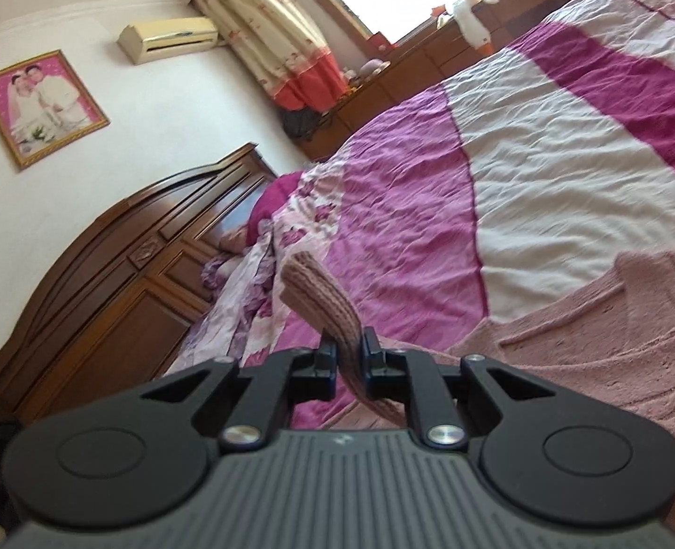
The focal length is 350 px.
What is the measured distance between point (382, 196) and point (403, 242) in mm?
309

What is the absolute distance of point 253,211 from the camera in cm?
139.7

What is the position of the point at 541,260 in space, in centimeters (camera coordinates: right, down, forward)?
(22.7, -1.3, 34.1)

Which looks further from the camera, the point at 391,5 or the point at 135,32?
the point at 391,5

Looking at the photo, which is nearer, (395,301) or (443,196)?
(395,301)

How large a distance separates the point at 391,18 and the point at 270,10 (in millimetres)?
934

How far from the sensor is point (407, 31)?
84.53 inches

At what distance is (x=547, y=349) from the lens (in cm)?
26.1

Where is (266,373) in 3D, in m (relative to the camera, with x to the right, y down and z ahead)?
(-0.018, 0.025, 0.085)

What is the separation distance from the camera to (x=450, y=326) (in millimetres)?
389

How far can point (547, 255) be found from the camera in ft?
1.11

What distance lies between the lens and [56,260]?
1.03 meters

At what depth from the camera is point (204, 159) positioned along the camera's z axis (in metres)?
1.81

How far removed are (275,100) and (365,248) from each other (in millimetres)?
2109

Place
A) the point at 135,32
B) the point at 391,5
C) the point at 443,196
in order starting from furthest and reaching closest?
the point at 391,5
the point at 135,32
the point at 443,196

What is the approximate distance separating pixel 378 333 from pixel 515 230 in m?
0.24

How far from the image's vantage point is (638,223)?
0.829ft

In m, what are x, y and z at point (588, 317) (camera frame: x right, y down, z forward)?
(0.216, 0.041, 0.245)

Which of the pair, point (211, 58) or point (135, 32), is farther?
point (211, 58)

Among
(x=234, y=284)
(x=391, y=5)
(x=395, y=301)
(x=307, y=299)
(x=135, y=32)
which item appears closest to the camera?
(x=307, y=299)

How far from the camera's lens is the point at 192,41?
1.94m

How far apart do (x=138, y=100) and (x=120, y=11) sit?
1.00 metres

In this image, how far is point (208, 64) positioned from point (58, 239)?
5.889ft
